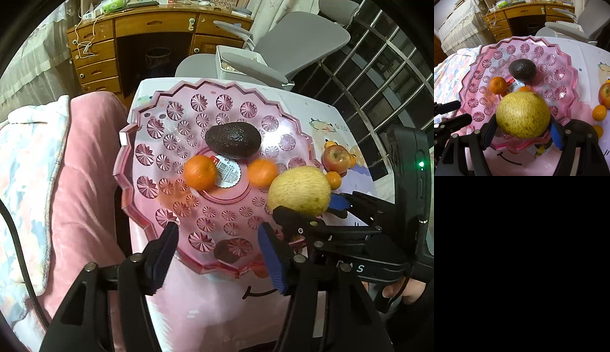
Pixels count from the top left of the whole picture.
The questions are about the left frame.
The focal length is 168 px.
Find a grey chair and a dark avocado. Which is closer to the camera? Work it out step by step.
Grey chair: pixel (285, 49), depth ≈ 49.6 cm
Dark avocado: pixel (232, 140), depth ≈ 22.0 cm
Compare the depths: 22.0 < 49.6
Answer: dark avocado
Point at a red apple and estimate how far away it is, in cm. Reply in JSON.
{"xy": [336, 159], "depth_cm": 27.2}
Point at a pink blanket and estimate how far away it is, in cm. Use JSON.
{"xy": [81, 190], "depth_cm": 31.2}
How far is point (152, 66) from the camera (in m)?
1.074
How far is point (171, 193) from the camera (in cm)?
20.1
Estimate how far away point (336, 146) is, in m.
0.278
